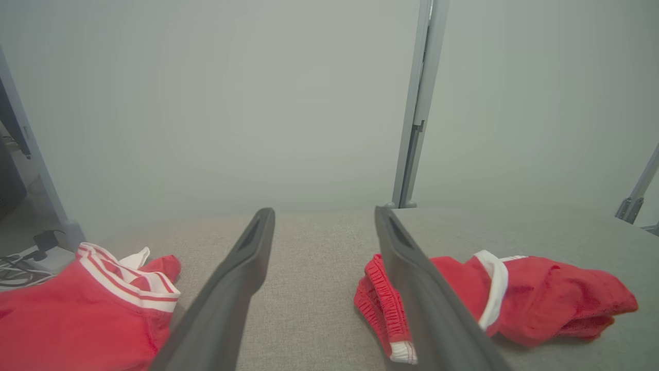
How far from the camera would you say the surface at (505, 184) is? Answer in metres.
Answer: 0.865 m
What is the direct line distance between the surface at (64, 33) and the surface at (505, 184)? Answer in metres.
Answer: 1.280 m
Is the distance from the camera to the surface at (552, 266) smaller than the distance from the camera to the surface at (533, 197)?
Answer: yep
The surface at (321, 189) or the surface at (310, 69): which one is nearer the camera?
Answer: the surface at (310, 69)
